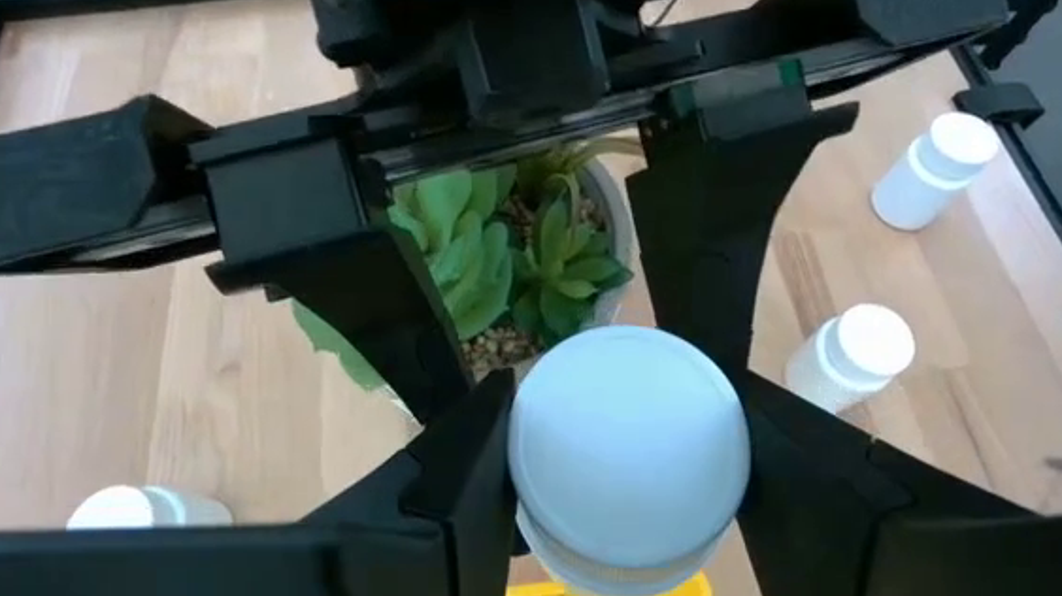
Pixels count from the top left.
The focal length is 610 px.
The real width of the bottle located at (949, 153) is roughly 0.038m.
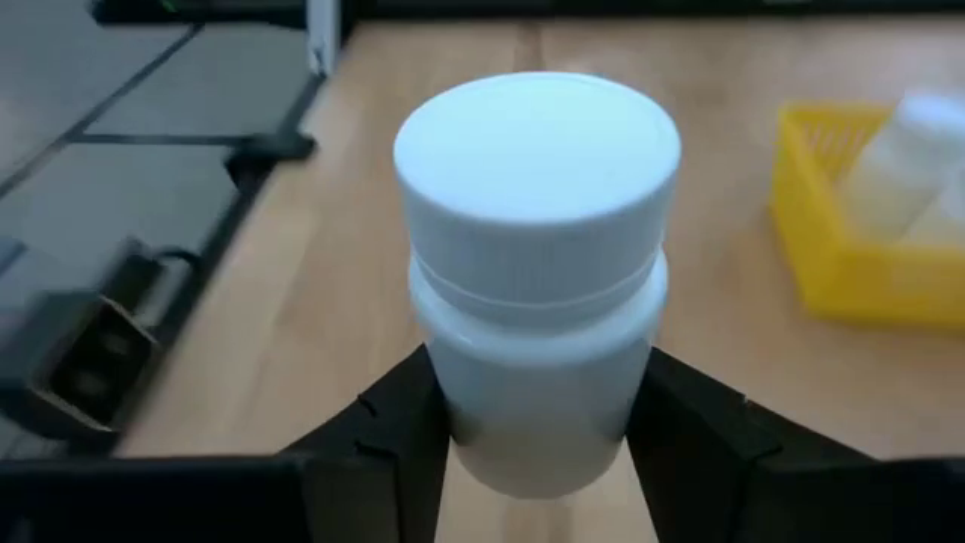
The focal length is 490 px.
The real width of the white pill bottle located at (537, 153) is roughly 0.036m.
